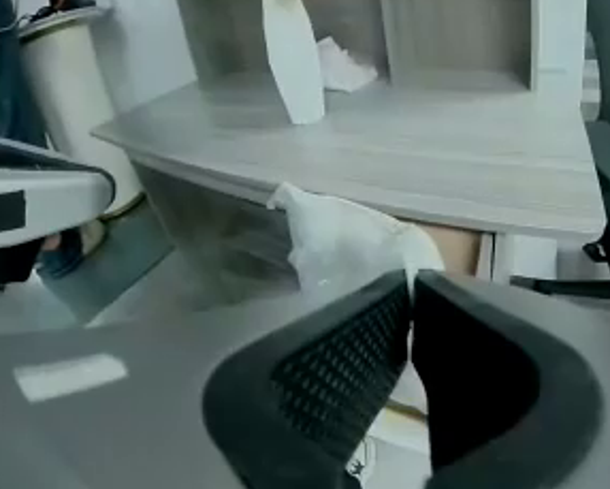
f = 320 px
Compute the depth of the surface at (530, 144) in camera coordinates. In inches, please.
That's 11.1 inches.
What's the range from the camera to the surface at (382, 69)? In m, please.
0.595 meters, roughly.
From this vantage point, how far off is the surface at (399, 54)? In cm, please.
The surface at (399, 54) sits about 49.1 centimeters away.
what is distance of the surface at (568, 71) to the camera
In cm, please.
Around 38.4 centimeters.
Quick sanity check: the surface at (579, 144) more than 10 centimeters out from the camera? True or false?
true
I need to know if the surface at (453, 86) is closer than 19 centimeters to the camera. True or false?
false
